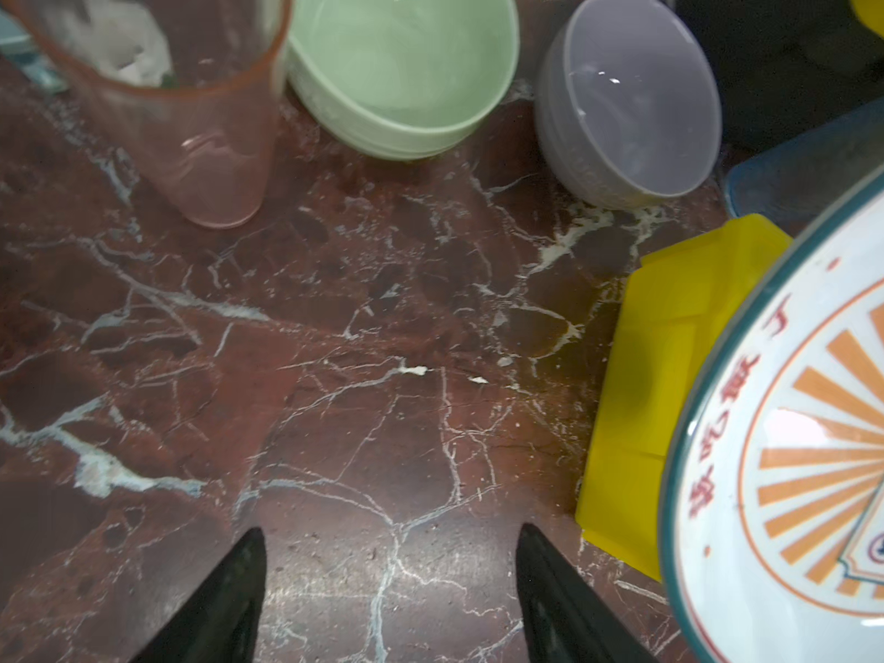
Which direction, right or left, would you tug the plate located at 791,491 to get it nearer the middle of the image? Answer: left
To move the shallow yellow plastic bin located at 692,282 closer to the middle of the picture, which way would it have to go, left or right? Answer: left
To back away from the plate located at 791,491, should the gripper move toward the left or right side of the image? Answer: left
